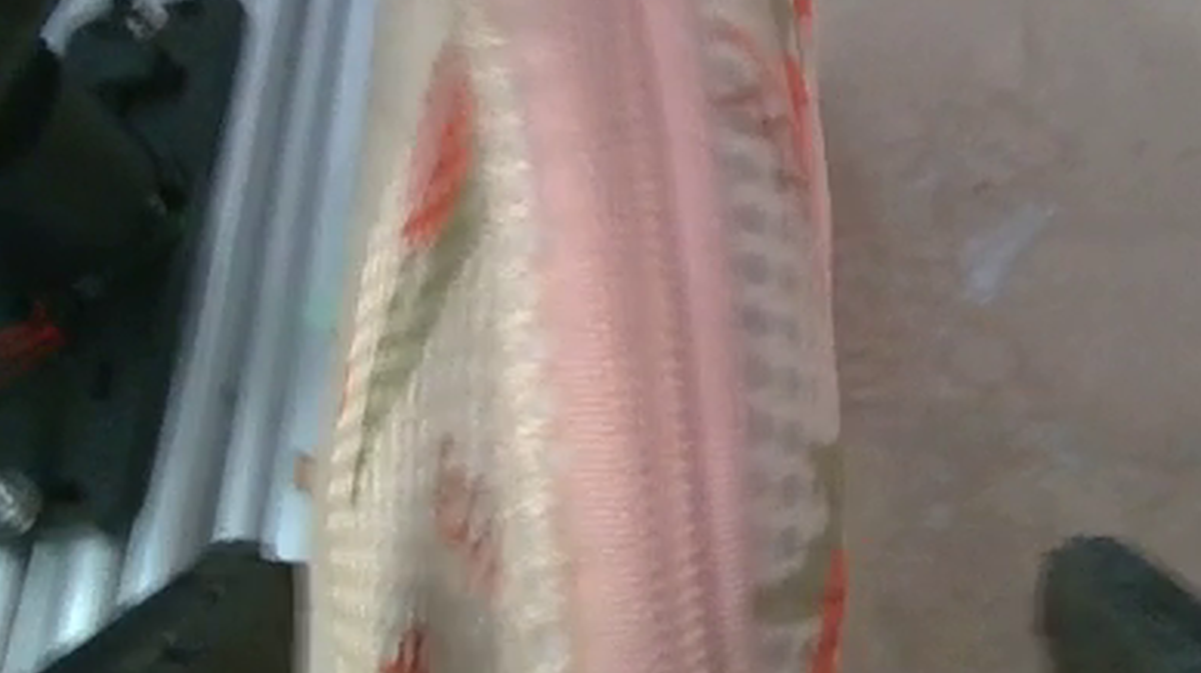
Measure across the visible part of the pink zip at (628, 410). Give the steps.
True span ≈ 1.1 cm
Endpoints: (553, 418), (744, 399)
Apparent span = √((744 - 553)² + (418 - 399)²) = 192 px
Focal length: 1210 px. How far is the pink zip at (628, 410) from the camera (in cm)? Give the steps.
Distance from the camera = focal length × true span / apparent span = 1210 × 1.1 / 192 = 6.9 cm
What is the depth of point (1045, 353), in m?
0.29
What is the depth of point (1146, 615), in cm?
7.8
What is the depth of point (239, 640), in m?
0.09
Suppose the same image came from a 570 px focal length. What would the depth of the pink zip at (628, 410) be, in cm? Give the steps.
Distance from the camera = focal length × true span / apparent span = 570 × 1.1 / 192 = 3.3 cm
